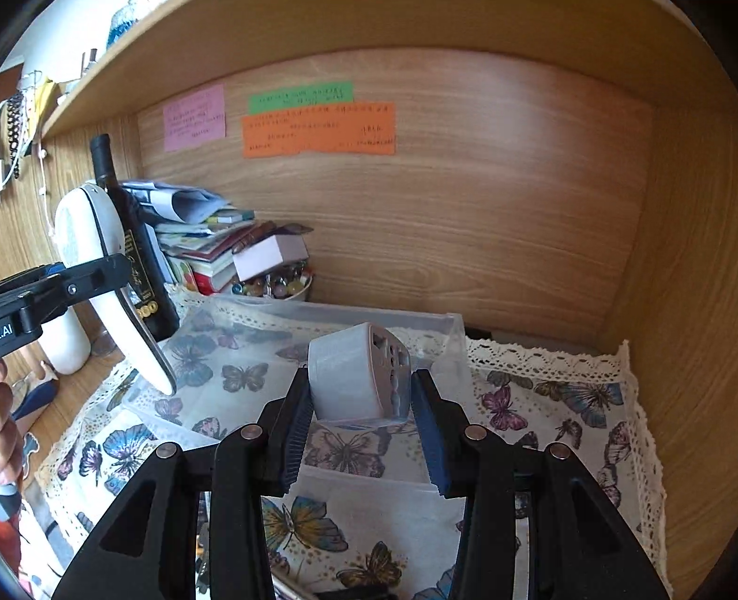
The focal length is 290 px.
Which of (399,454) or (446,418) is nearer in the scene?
(446,418)

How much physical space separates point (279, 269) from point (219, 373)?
147 mm

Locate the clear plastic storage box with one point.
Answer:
(456,334)

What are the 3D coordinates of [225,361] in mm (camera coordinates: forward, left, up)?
(295, 163, -69)

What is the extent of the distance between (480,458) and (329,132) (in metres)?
0.341

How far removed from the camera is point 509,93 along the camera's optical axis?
0.717ft

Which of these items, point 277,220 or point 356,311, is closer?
point 356,311

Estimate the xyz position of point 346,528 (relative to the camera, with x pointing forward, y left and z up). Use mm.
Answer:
(159, 15, -162)

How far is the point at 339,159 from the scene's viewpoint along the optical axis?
31.4 centimetres

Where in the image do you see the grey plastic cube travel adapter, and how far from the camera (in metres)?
[357, 376], 0.098 metres

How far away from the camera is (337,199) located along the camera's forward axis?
1.126 feet

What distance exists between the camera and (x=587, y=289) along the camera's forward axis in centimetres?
29.9

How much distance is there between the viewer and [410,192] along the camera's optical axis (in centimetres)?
31.5

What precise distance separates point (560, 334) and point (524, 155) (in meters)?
0.245

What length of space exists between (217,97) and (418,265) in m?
0.372

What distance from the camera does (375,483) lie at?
131mm

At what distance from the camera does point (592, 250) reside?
0.273 m

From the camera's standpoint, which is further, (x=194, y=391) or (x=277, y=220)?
(x=277, y=220)

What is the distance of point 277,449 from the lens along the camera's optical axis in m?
0.067
